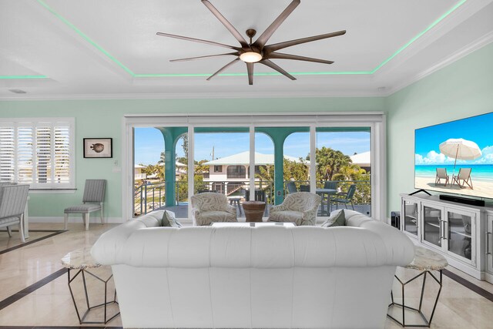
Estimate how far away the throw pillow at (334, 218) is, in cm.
233.0
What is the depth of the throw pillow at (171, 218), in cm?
238.5
